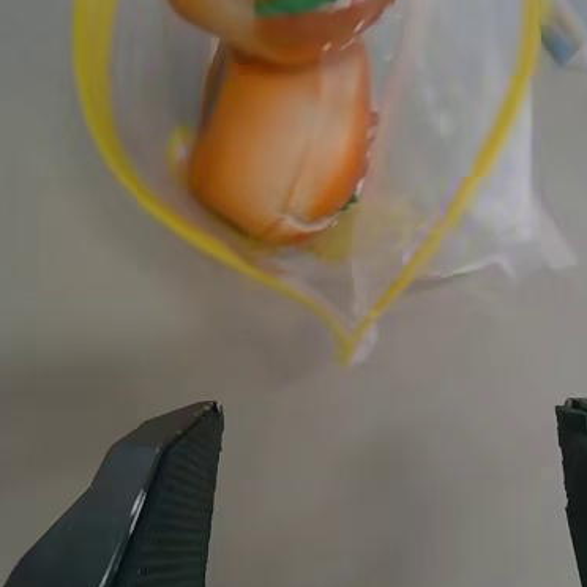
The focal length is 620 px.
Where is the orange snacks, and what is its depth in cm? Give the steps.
Position in the image: (281, 141)
Opposite edges: (190, 147), (371, 140)
Span in the image = √((371 − 190)² + (147 − 140)²) = 181 px
Actual span ≈ 4.4 cm
Distance from the camera = focal length × actual span / span in the image = 620 × 4.4 / 181 = 15.1 cm
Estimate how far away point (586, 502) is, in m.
0.088
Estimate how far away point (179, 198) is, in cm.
15.9
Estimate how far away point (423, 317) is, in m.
0.191
